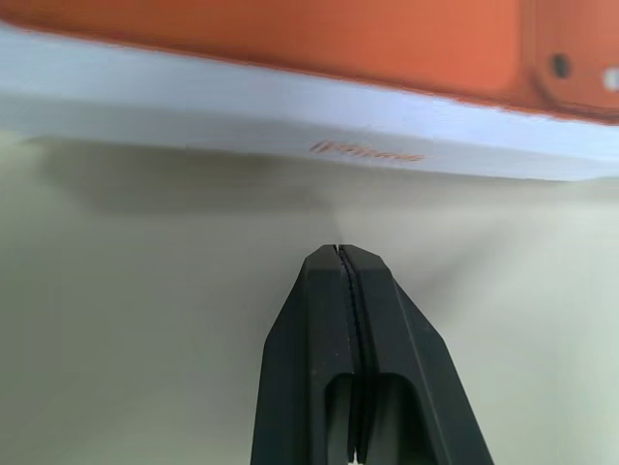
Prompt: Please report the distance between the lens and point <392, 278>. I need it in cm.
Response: 7.3 cm

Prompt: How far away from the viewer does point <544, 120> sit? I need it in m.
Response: 0.076 m

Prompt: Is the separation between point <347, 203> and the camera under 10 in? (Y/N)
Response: Y

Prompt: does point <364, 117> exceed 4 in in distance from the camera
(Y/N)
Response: N

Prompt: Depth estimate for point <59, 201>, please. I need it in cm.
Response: 8.9 cm

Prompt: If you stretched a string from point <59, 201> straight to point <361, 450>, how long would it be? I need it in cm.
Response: 8.5 cm

